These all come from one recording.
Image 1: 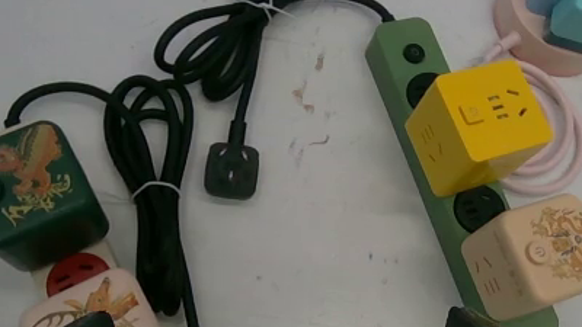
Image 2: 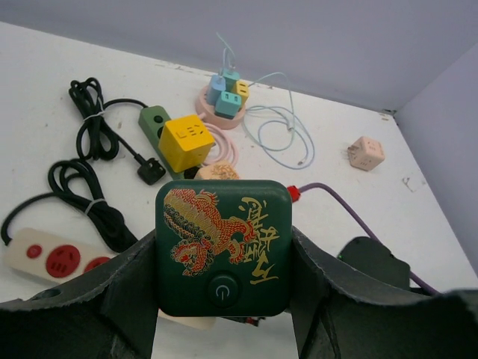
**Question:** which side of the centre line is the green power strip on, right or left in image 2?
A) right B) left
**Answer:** B

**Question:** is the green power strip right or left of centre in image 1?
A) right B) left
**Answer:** A

